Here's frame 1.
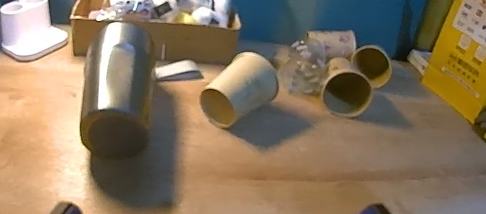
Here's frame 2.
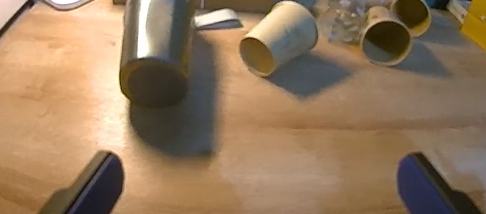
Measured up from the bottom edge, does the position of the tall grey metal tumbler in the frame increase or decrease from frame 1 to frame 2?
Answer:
increase
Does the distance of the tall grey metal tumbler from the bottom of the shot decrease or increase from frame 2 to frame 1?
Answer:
decrease
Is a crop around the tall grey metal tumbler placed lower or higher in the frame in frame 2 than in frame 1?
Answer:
higher
